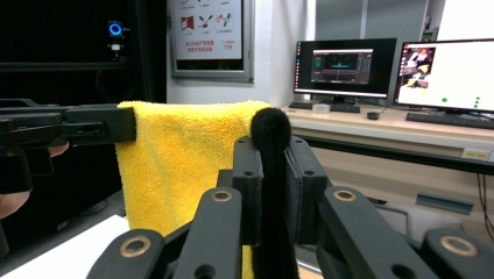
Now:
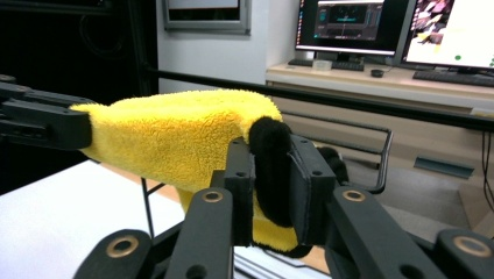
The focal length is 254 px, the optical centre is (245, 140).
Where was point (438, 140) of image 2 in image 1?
[436, 177]
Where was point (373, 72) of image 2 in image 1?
[369, 115]
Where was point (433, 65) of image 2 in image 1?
[423, 106]
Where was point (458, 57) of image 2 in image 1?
[445, 99]
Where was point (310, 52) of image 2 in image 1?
[307, 94]
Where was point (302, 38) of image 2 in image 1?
[300, 83]
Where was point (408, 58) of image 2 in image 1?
[399, 100]
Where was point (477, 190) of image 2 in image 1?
[478, 225]
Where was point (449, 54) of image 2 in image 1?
[436, 96]
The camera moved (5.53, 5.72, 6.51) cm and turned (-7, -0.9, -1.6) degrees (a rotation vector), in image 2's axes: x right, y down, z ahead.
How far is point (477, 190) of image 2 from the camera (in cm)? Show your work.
In image 1: (478, 225)
Lens distortion: small
Without the rotation = (478, 225) rotated by (7, 0.9, 1.6) degrees = (475, 199)
Parallax in y = 199 - 190 = 9 px, too small to triangulate
Estimated depth ≈ 112.1 cm
